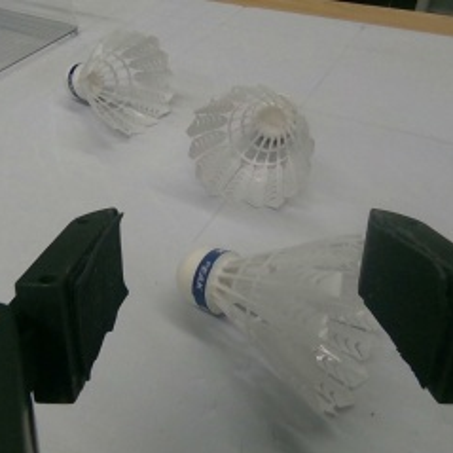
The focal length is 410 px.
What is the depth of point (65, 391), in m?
0.073
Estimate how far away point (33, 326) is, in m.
0.070
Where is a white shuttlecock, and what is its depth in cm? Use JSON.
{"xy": [247, 129], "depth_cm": 23.8}
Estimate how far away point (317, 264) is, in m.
0.134
